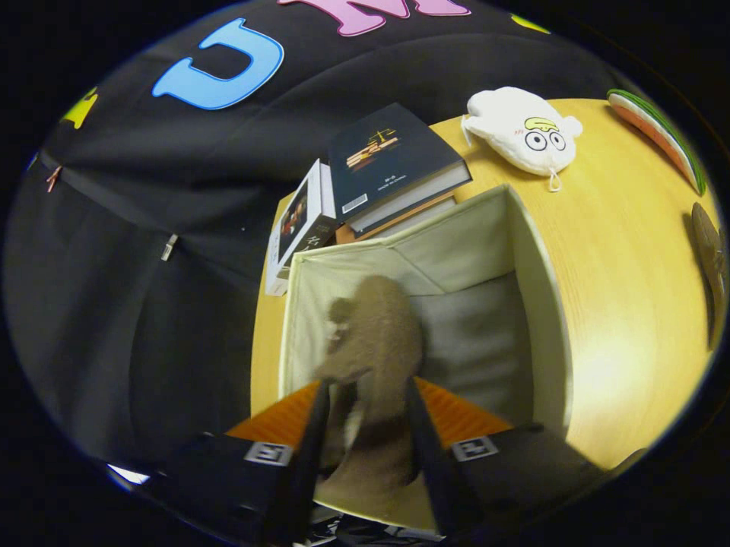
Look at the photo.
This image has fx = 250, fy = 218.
Tell me how far it is between the smaller white-edged book at pixel <300, 224> and the surface at <504, 355>. Round it. Tell me briefly.
They're about 36 centimetres apart.
Let me know the depth of the smaller white-edged book at pixel <300, 224>. Round it. Tell me briefly.
Around 39 centimetres.
how about the surface at <489, 115>, is it farther than 10 centimetres from the camera
Yes
Which is the far one, the surface at <358, 175> or the surface at <572, 287>? Tell me briefly.
It would be the surface at <358, 175>.
